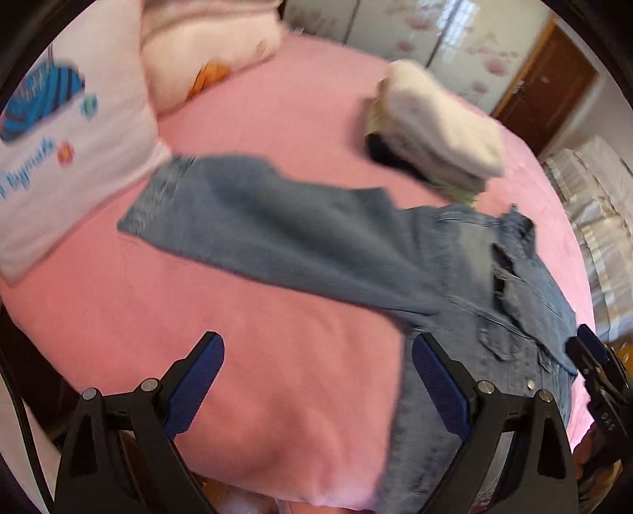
1. How far away does the surface at column 241, row 78 sit from the point where this was shot? Spell it out.
Five hundred one millimetres
2. Depth-wise, which is further back, the surface at column 296, row 253 or the surface at column 362, row 225?
The surface at column 362, row 225
3. how far away is the surface at column 246, row 209 from the camera in this shot
Spell it out.
Two hundred seventy-nine millimetres
4. What is the depth value of the surface at column 312, row 410? Spell it out.
Two hundred twelve millimetres
